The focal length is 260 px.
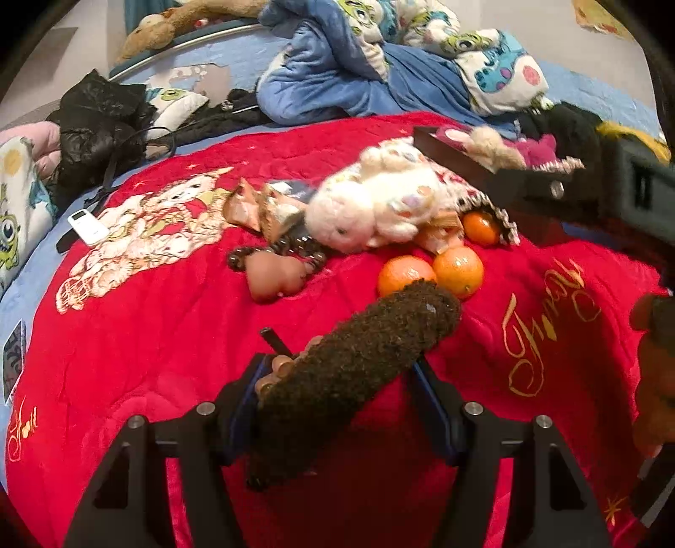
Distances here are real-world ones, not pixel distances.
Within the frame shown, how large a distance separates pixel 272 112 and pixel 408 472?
2.715 feet

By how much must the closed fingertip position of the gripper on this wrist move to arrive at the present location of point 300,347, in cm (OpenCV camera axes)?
(-2.2, 0.0, 2.0)

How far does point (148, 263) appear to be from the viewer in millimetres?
207

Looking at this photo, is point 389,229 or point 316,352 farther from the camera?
point 389,229

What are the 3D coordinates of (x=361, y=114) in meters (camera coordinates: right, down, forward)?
(0.070, -0.523, 0.645)

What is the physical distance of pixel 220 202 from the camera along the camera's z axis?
293 millimetres

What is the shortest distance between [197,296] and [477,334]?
20.3 centimetres

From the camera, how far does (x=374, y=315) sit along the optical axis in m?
0.10

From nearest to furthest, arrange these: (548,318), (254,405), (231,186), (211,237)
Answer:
(254,405), (548,318), (211,237), (231,186)

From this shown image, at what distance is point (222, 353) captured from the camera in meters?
0.15

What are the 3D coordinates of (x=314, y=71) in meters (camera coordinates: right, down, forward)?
(-0.073, -0.652, 0.564)

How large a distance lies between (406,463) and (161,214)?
14.91 inches

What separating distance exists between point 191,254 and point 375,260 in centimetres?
16.8

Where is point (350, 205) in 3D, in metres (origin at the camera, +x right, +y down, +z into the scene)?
(0.008, -0.058, 0.171)

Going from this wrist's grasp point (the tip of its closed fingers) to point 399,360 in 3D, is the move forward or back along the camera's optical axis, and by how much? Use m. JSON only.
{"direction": "back", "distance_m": 0.039}

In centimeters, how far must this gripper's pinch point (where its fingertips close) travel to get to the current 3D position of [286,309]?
6.0

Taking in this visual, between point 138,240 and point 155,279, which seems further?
point 138,240

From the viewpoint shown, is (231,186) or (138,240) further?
(231,186)

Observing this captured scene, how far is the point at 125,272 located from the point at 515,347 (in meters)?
0.34

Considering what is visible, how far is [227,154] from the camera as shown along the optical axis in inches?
17.82

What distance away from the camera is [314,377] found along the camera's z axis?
0.09 m

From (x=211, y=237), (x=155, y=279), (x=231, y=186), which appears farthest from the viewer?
(x=231, y=186)

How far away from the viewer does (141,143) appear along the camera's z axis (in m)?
0.56

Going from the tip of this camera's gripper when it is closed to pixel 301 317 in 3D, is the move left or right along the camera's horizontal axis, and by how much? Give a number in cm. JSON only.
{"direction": "left", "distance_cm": 2.4}

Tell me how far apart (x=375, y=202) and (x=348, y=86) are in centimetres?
72.7

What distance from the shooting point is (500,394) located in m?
0.12

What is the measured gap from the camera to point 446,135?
376 millimetres
